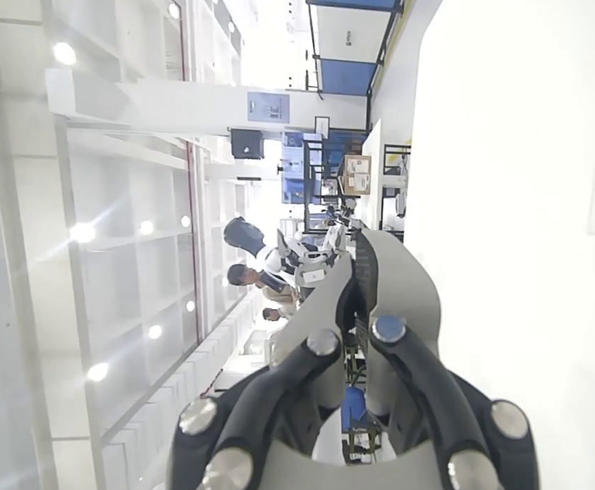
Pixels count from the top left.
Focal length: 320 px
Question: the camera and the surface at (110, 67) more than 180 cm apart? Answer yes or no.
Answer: yes

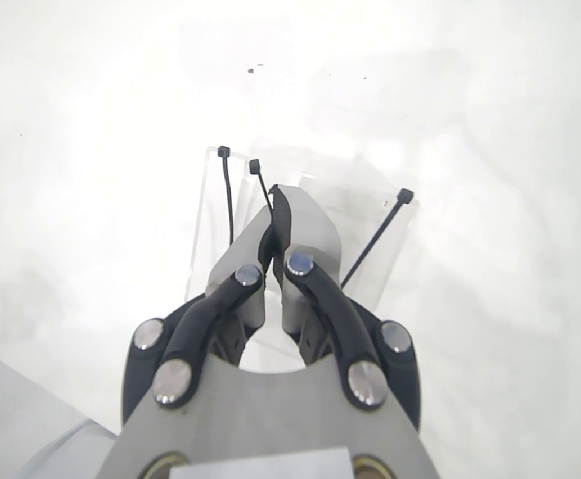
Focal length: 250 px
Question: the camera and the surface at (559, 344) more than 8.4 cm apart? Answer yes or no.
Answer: yes

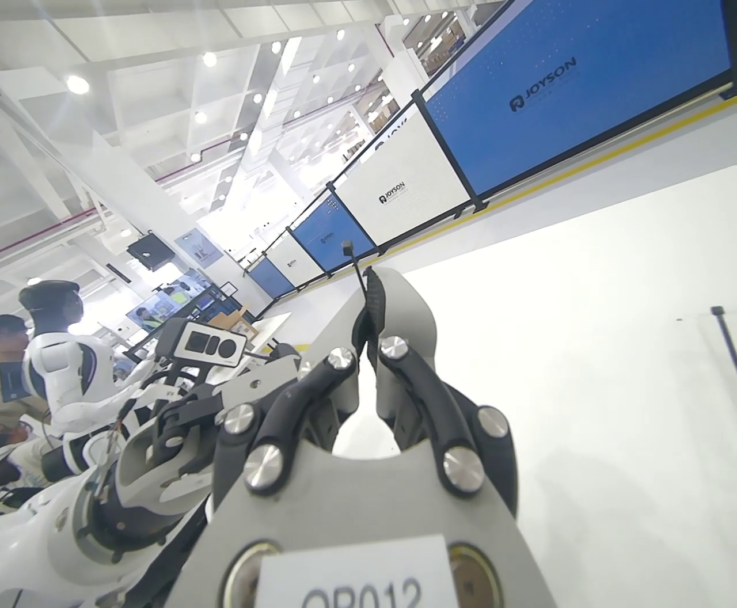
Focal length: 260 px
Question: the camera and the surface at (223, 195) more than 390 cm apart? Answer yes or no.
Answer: yes

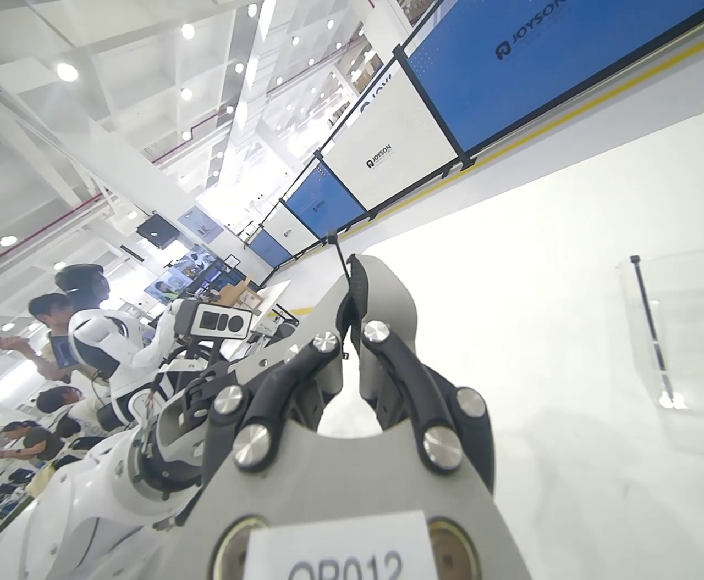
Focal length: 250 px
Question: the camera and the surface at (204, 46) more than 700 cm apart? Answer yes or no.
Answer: no

